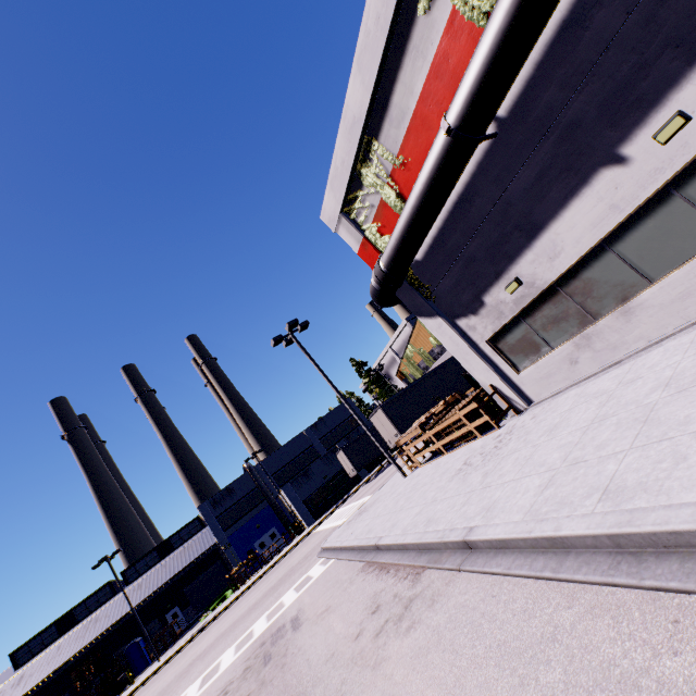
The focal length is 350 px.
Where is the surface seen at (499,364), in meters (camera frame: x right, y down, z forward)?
(5.16, 0.57, 11.84)

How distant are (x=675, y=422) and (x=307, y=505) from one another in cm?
3834

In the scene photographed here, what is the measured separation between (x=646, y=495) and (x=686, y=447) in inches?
30.7

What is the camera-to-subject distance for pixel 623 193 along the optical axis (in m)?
7.26

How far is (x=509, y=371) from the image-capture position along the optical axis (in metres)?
11.6

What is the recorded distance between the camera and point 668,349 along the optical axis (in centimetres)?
669

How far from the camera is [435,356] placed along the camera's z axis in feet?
134

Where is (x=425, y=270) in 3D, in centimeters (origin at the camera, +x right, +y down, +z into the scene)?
(275, -275, 1232)

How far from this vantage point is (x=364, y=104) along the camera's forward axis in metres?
10.7

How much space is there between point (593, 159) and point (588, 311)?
3609mm

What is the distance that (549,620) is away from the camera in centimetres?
357

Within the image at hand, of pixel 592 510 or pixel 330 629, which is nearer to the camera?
pixel 592 510

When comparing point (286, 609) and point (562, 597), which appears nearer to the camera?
point (562, 597)

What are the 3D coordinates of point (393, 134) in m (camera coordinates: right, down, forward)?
(1.39, -6.59, 10.73)

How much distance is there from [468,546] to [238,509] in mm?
43865

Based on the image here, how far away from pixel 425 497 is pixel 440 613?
18.6 ft

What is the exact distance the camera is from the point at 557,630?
11.2 feet

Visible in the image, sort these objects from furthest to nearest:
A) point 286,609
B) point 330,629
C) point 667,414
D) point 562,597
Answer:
point 286,609 → point 330,629 → point 667,414 → point 562,597

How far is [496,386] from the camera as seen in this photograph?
12.1 metres

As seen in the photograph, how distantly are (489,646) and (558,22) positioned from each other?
10.4m

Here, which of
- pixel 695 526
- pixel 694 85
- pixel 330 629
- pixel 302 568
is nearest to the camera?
pixel 695 526

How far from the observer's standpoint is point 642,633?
110 inches

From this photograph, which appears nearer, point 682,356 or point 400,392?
point 682,356
